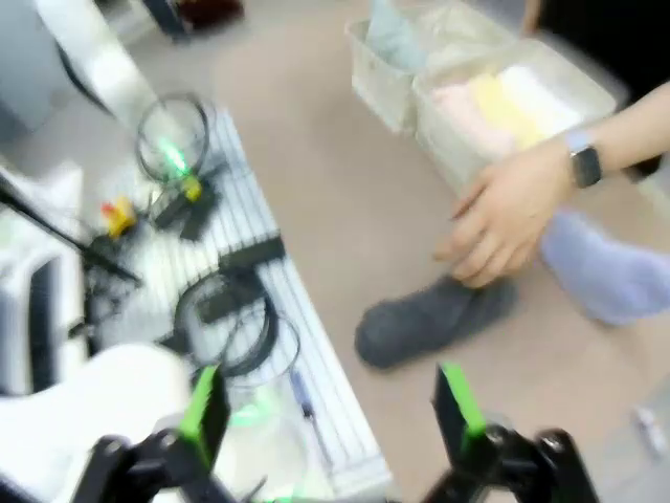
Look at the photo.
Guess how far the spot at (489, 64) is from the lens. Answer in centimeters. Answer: 56.6 centimeters.
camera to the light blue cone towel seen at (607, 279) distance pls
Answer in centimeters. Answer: 36.7 centimeters.
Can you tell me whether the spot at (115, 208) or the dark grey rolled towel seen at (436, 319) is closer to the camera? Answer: The dark grey rolled towel seen at (436, 319).
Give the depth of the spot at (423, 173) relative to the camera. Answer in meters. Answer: 0.611 meters.
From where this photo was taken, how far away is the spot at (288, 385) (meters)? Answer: 0.641 meters.
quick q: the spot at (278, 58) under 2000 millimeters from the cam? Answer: Yes.
